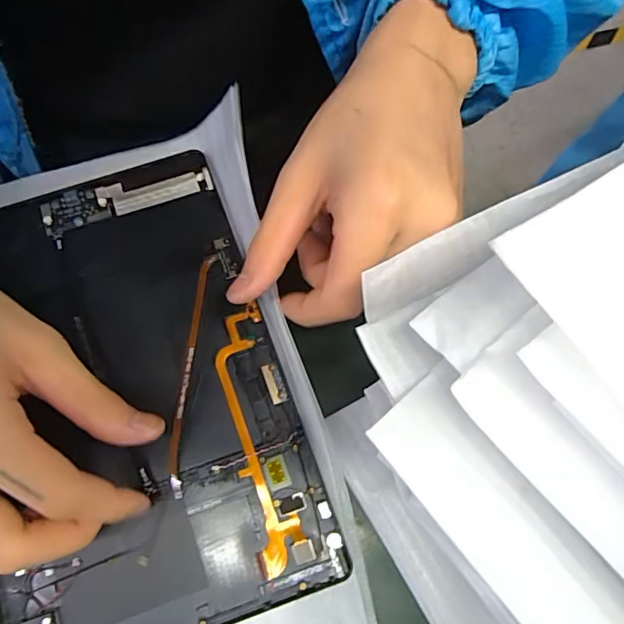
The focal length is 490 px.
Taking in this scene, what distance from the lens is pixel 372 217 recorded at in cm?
19.3

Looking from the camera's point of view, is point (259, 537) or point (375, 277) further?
point (259, 537)

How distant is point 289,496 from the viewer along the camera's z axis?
22.4 cm

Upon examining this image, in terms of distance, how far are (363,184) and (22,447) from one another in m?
0.160

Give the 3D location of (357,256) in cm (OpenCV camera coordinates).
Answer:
(1.7, -2.1, 19.8)

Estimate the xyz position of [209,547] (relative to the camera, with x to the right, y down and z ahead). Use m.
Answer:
(-0.047, 0.107, 0.215)

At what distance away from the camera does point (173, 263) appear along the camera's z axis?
26.4cm

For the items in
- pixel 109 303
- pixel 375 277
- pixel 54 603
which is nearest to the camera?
pixel 375 277

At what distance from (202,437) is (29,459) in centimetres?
8.2

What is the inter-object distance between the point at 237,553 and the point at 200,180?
197 millimetres

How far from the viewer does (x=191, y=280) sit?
26.0 centimetres

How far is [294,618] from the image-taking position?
0.206 metres

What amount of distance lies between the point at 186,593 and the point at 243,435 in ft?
0.241

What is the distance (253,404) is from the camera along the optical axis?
23.9cm

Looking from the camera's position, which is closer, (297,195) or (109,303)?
(297,195)

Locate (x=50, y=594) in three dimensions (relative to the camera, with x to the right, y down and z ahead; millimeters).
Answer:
(-116, 125, 203)

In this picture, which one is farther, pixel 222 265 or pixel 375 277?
pixel 222 265

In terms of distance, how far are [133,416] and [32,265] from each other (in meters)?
0.115

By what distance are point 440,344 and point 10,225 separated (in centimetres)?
24.4

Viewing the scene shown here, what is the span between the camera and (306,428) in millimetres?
231

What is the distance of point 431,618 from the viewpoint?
210 mm

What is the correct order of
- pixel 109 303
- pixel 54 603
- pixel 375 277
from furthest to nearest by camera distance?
pixel 109 303 > pixel 54 603 > pixel 375 277

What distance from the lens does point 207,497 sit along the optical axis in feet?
0.728
